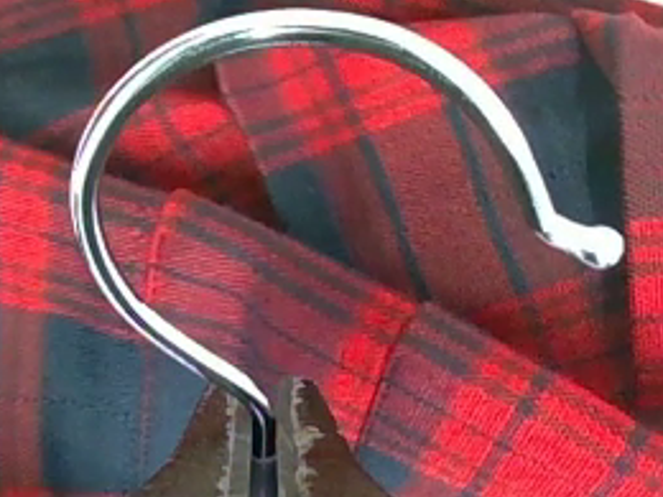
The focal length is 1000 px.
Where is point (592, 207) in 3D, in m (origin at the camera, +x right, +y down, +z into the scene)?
(0.057, -0.008, 0.226)

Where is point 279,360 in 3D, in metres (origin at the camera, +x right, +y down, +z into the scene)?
(-0.011, 0.023, 0.206)

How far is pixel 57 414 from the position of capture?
0.702 ft

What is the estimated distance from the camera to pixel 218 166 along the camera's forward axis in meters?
0.23

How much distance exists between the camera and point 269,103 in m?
0.22

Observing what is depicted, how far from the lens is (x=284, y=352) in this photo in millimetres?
206

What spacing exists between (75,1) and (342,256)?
0.10 m

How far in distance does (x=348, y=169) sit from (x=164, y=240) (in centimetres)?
4.2

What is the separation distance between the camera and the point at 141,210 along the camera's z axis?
0.687 ft

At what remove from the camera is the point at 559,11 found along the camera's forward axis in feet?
0.78

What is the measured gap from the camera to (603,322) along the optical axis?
22.3 centimetres

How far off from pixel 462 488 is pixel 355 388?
29 mm

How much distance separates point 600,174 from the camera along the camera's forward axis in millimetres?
224

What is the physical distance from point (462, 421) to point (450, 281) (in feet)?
0.13

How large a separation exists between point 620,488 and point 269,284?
79 mm

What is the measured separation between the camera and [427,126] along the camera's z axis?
21.7 cm

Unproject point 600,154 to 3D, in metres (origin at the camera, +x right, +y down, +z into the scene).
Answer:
(0.058, -0.020, 0.224)

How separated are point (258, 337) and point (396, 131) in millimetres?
53
